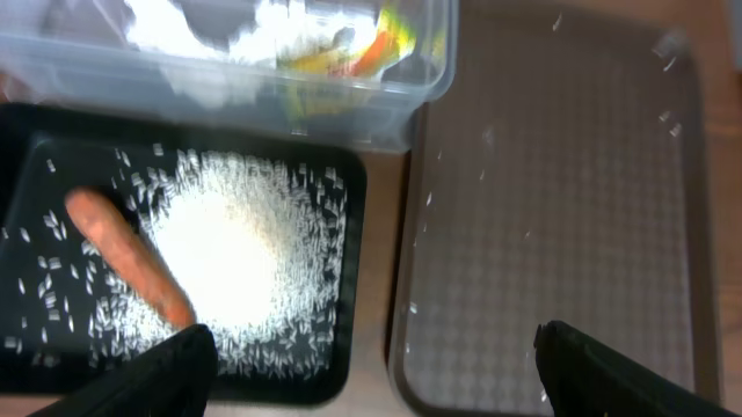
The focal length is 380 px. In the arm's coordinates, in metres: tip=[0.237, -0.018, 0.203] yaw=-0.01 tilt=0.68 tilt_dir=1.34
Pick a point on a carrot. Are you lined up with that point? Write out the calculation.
Carrot: pixel (101, 225)
Going straight down, the gripper lands at: (324, 304)
Error right in the picture ~ -0.159 m
Error up in the picture ~ 0.053 m
Picture right, in the arm's axes = (cos(yaw), sin(yaw)) = (cos(-0.01), sin(-0.01)) = (1.000, -0.010)
Picture up, in the arm's axes = (-sin(yaw), cos(yaw)) = (0.010, 1.000)
Move = error right * picture right + error up * picture up = -0.159 * (1.000, -0.010) + 0.053 * (0.010, 1.000) = (-0.158, 0.055) m
New position = tip + move = (0.237, -0.018) + (-0.158, 0.055) = (0.079, 0.037) m
Distance to move = sqrt((-0.158)**2 + 0.055**2) = 0.167 m
Lined up (within 0.02 m)? 0.167 >= 0.02, so no
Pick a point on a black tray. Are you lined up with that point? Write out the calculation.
Black tray: pixel (73, 138)
Going straight down, the gripper lands at: (324, 304)
Error right in the picture ~ -0.202 m
Error up in the picture ~ 0.126 m
Picture right, in the arm's axes = (cos(yaw), sin(yaw)) = (cos(-0.01), sin(-0.01)) = (1.000, -0.010)
Picture up, in the arm's axes = (-sin(yaw), cos(yaw)) = (0.010, 1.000)
Move = error right * picture right + error up * picture up = -0.202 * (1.000, -0.010) + 0.126 * (0.010, 1.000) = (-0.201, 0.128) m
New position = tip + move = (0.237, -0.018) + (-0.201, 0.128) = (0.036, 0.110) m
Distance to move = sqrt((-0.201)**2 + 0.128**2) = 0.238 m
Lined up (within 0.02 m)? 0.238 >= 0.02, so no
